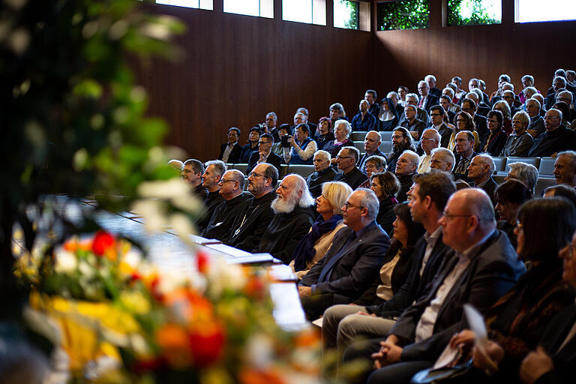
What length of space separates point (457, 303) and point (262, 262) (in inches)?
41.0

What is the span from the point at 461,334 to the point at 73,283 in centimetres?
163

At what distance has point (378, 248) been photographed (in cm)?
370

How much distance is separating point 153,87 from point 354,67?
19.0 ft

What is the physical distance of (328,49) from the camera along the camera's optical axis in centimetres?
1509

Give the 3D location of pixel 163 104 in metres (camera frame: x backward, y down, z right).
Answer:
(-12.43, -1.78, -2.55)

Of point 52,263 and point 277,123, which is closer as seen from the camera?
point 52,263

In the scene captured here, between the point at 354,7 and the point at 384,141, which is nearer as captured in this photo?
the point at 384,141

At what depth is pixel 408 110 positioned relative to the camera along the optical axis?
10062mm

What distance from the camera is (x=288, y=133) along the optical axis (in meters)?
10.2

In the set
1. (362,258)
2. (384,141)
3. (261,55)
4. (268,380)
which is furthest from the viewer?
(261,55)

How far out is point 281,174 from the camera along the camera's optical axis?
868 cm

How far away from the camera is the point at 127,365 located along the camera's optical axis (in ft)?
2.84

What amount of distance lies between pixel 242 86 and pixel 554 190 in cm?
1087

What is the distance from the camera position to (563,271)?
2086 millimetres

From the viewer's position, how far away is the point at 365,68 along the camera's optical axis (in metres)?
16.1

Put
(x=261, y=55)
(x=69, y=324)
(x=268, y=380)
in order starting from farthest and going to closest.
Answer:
(x=261, y=55) → (x=69, y=324) → (x=268, y=380)

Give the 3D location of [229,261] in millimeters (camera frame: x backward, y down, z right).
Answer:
(-2973, 338, -283)

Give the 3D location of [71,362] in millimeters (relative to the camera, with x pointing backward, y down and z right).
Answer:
(-1019, 285, -362)

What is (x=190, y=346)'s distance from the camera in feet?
2.55

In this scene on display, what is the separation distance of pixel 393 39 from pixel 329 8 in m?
1.98

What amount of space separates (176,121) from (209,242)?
899 cm

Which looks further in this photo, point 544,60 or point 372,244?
point 544,60
